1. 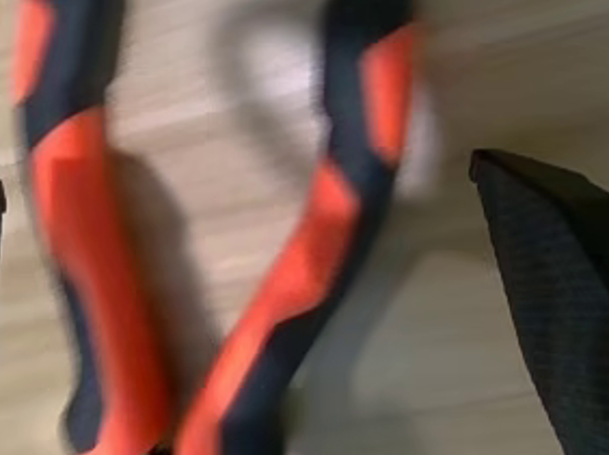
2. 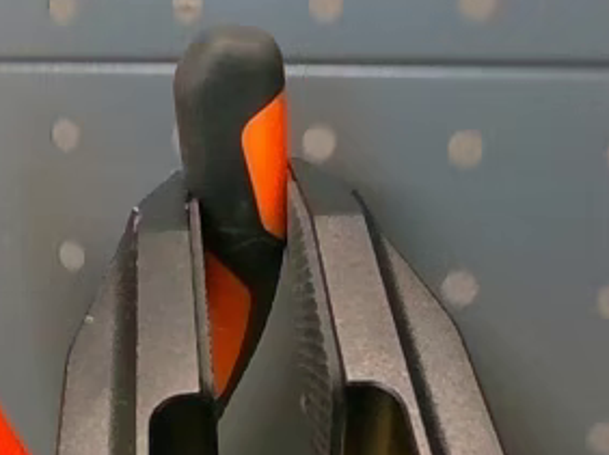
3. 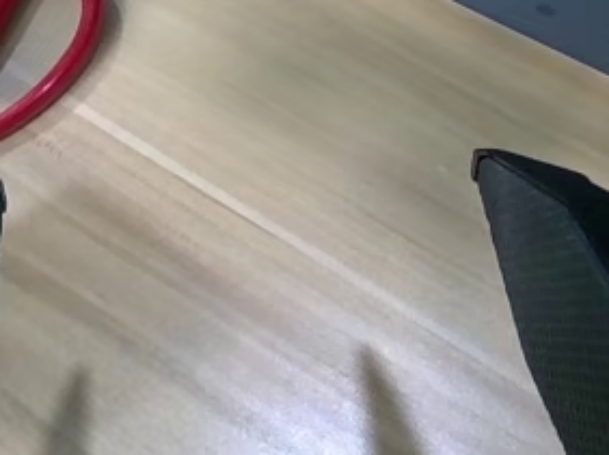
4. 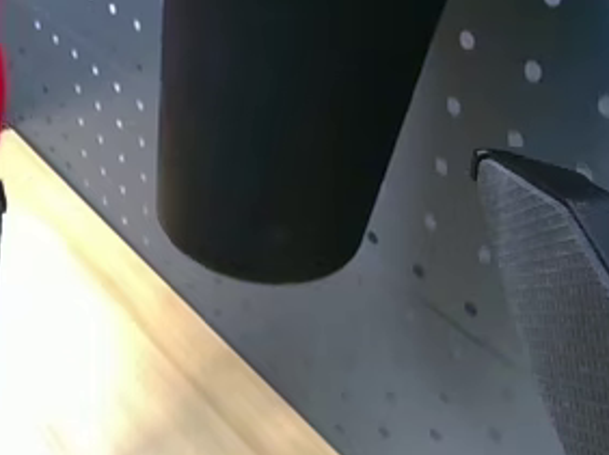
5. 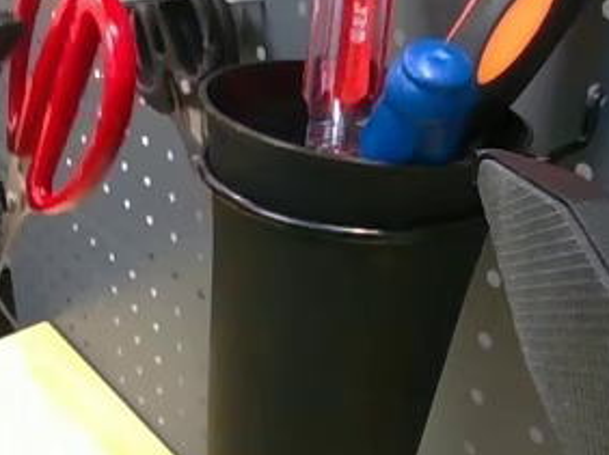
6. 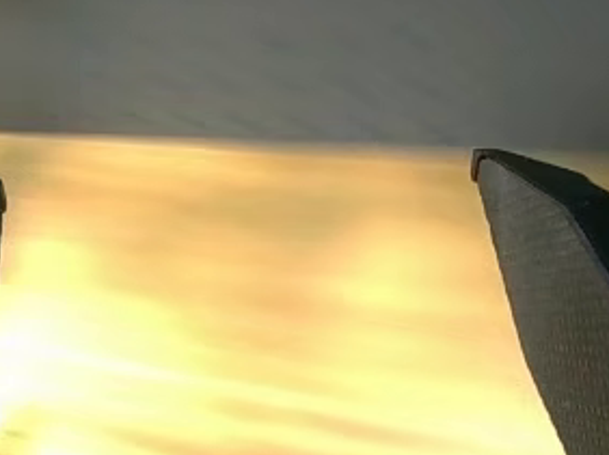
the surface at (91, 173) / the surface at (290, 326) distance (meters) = 0.116
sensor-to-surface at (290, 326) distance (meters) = 0.304
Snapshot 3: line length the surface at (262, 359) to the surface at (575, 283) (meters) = 0.154
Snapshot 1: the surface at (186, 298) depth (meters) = 0.176
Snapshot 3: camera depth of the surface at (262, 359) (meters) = 0.247
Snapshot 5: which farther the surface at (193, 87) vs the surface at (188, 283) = surface at (188, 283)
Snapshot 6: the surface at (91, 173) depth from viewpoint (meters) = 0.357
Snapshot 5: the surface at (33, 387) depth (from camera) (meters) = 0.585
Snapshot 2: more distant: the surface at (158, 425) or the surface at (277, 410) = surface at (277, 410)
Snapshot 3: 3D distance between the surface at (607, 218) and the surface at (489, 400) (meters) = 0.152
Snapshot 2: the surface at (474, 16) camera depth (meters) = 0.135
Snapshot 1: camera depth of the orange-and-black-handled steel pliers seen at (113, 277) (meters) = 0.168
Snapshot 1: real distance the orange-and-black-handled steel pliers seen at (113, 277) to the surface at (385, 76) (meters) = 0.067
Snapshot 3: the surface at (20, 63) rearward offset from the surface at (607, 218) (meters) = 0.174
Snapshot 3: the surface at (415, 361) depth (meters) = 0.250
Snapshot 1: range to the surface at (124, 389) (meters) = 0.171
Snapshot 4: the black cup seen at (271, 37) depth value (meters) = 0.182
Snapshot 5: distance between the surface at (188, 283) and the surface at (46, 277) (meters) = 0.200
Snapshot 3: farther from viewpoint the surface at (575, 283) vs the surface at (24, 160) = surface at (24, 160)
